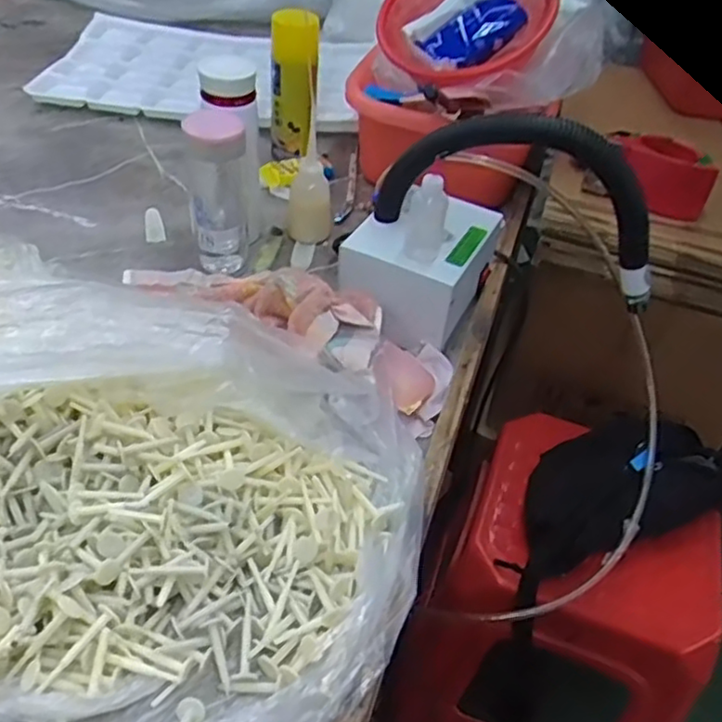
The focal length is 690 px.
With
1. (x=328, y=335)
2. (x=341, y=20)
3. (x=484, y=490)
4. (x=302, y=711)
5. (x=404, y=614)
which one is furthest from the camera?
(x=341, y=20)

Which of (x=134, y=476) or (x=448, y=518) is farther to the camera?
(x=448, y=518)

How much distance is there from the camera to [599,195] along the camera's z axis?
804 millimetres

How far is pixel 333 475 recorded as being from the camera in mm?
599

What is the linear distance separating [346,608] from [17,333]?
1.044ft

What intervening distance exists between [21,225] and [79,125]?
278 mm

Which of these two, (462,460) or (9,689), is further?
(462,460)

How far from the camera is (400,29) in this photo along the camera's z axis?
0.935 meters

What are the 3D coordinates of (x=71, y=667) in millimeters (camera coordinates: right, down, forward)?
(-197, 209, 474)

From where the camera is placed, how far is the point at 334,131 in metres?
1.106

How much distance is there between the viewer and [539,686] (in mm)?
915

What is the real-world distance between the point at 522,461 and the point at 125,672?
0.542 meters

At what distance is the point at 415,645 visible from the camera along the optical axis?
2.826 ft

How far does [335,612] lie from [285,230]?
1.742 feet

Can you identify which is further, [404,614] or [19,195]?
[19,195]

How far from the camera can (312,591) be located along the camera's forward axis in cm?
53.2

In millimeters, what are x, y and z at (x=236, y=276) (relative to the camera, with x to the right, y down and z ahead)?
(-151, -103, 840)

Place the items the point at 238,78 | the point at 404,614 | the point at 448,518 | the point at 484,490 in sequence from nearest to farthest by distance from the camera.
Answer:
the point at 404,614 → the point at 238,78 → the point at 484,490 → the point at 448,518

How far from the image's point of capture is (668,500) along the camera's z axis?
794mm

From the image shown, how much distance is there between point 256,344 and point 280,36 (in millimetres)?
549

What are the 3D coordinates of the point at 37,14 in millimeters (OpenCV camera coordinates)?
(-657, -704, 1411)

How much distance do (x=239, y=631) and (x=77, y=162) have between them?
2.472ft

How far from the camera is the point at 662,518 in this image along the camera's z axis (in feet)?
2.652
